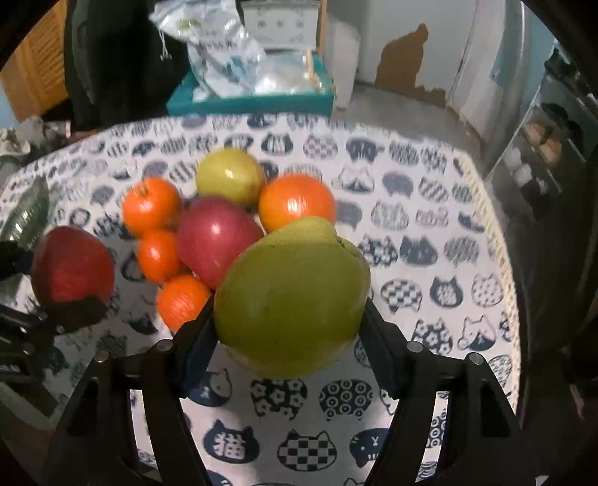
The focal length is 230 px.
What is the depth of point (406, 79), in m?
1.117
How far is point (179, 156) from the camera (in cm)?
26.7
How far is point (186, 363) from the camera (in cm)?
6.6
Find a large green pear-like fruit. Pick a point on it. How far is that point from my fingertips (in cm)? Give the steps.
Where the fingertips would meet: pixel (291, 305), depth: about 12.9 cm
Large green pear-like fruit: pixel (292, 299), depth: about 7.6 cm
Ahead = object depth - fingertip depth = 7.6 - 12.9 = -5.3 cm
Right of the fingertips: about 0.0 cm
Down from the fingertips: about -1.7 cm
Total distance = sqrt(ahead^2 + right^2 + down^2) = sqrt((-5.3)^2 + 0.0^2 + (-1.7)^2) = 5.6 cm
